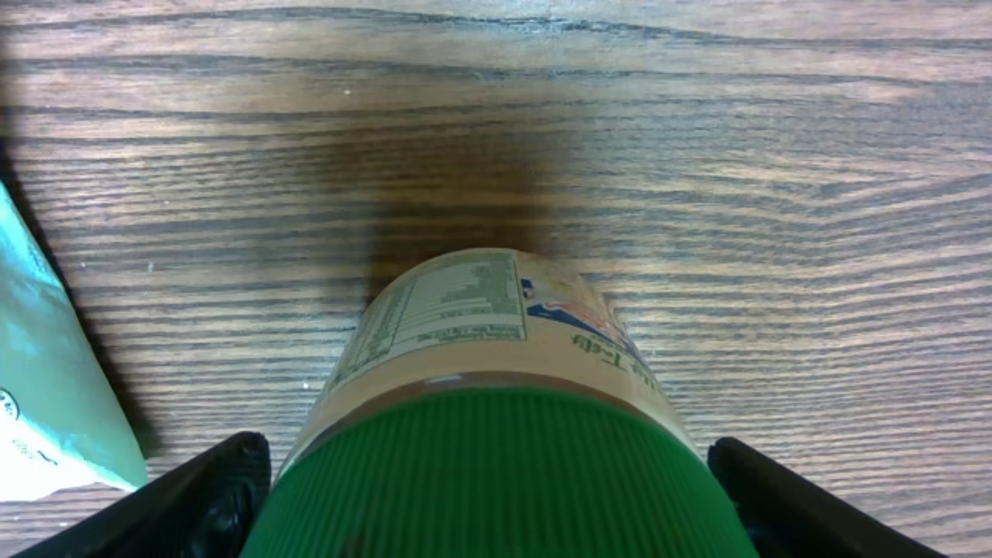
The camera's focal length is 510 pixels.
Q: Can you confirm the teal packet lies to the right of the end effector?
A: No.
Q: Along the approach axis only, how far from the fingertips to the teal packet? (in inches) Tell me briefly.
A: 0.5 in from the fingertips.
